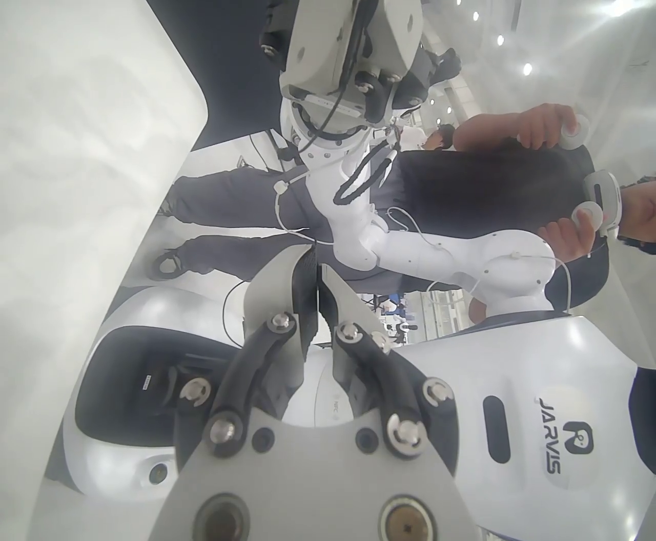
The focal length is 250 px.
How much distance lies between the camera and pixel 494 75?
4314 mm

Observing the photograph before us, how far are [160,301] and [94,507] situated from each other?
514 millimetres

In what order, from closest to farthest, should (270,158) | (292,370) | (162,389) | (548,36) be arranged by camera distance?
(292,370), (162,389), (270,158), (548,36)

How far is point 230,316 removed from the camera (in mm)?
968

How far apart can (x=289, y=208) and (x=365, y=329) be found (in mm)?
717

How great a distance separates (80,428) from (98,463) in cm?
9.3

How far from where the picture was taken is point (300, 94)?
0.130m

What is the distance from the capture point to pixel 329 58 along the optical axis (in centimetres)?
7.0

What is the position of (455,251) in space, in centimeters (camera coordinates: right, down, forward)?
(23.8, -3.3, 42.1)

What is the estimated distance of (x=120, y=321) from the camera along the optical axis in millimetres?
622

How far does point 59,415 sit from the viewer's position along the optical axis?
0.683ft

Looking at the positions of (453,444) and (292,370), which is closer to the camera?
(453,444)

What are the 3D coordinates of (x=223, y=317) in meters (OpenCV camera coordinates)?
(-0.355, 0.175, 0.908)

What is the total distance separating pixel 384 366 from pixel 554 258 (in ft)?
1.439

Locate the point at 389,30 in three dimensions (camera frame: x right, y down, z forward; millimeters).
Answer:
(22, -76, 73)

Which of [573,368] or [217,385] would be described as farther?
[573,368]

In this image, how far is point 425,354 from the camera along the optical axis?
1.251 ft

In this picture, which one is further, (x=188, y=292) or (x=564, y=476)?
(x=188, y=292)

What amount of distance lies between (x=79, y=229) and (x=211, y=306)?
0.674 metres

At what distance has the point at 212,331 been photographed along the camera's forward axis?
2.772ft

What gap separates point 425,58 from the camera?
0.106m

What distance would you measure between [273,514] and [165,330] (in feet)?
2.598

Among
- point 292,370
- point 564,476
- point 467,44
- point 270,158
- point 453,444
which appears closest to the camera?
point 453,444
